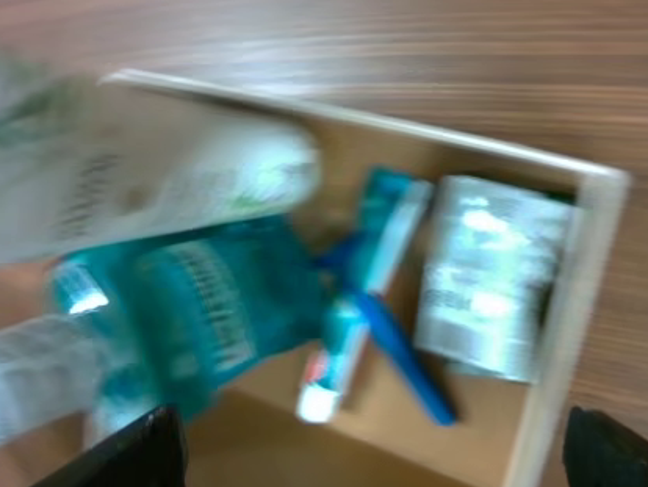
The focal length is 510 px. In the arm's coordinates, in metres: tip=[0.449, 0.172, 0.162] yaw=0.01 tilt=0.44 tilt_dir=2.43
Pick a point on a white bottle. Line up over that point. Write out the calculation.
White bottle: pixel (116, 163)
Spot straight below the gripper: (494, 280)
Gap right in the picture ≈ -0.096 m
Gap up in the picture ≈ 0.050 m
Picture right, in the arm's axes = (cos(yaw), sin(yaw)) = (cos(0.01), sin(0.01)) = (1.000, 0.010)
Picture up, in the arm's axes = (-sin(yaw), cos(yaw)) = (-0.010, 1.000)
Move = gap right × picture right + gap up × picture up = -0.096 × (1.000, 0.010) + 0.050 × (-0.010, 1.000) = (-0.097, 0.049) m
New position = tip + move = (0.449, 0.172) + (-0.097, 0.049) = (0.352, 0.221) m
Distance to move = √((-0.097)² + 0.049²) = 0.109 m
Lined up before moving (within 0.02 m)? 0.109 ≥ 0.02, so no
